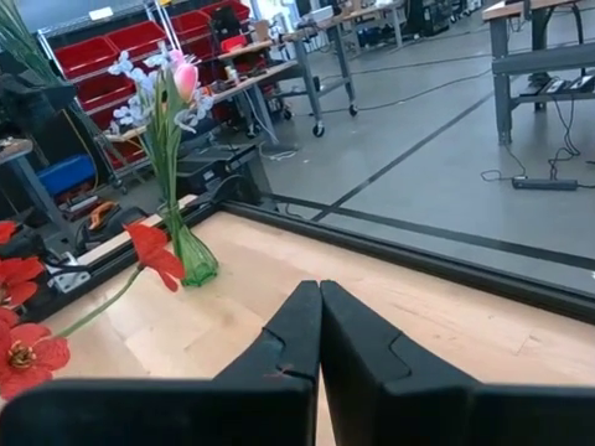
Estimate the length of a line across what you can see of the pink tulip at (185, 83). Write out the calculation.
Physical span ≈ 4.8 cm
Endpoints: (185, 63), (185, 102)
Span in the image = 102 − 63 = 39 px
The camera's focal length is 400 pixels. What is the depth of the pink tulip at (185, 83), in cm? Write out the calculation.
Distance from the camera = focal length × physical span ÷ span in the image = 400 × 4.8 ÷ 39 = 49.2 cm
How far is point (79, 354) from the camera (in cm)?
55.3
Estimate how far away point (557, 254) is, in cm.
165.1
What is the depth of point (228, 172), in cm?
243.6
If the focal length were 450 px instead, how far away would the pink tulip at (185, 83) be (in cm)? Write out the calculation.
Distance from the camera = focal length × physical span ÷ span in the image = 450 × 4.8 ÷ 39 = 55.4 cm
